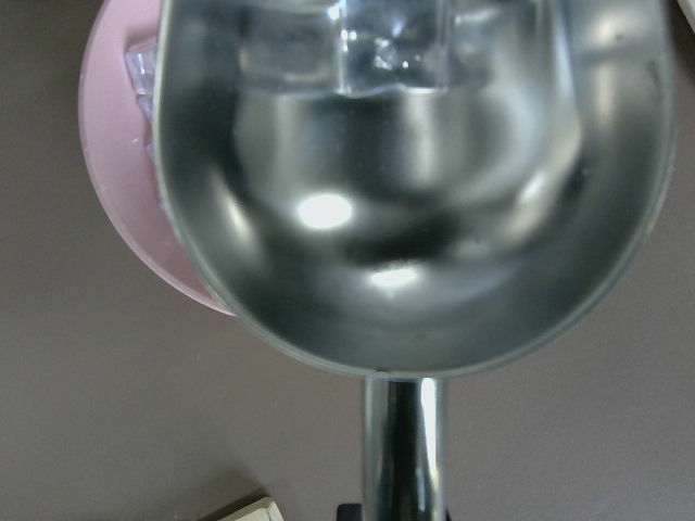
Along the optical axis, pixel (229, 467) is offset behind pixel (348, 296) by 0.190m.
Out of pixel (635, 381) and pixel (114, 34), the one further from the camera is pixel (635, 381).
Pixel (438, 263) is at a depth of 0.113m.
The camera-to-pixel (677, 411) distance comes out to 0.293m.
